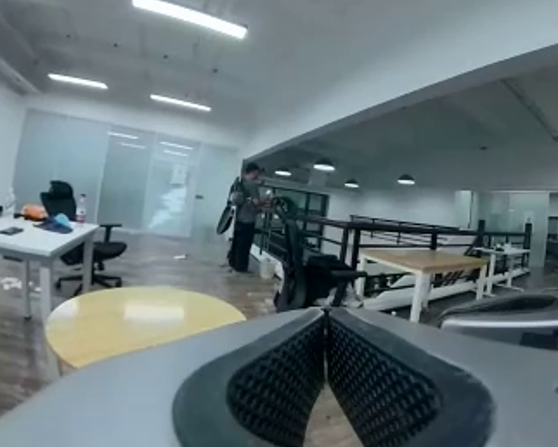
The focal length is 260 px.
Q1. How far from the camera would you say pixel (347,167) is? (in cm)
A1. 600

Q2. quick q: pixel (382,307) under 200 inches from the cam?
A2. Yes.

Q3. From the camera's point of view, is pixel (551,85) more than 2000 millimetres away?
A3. Yes.

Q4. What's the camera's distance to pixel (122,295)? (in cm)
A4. 95

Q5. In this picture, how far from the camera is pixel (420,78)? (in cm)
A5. 168

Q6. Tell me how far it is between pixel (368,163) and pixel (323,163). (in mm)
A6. 1107

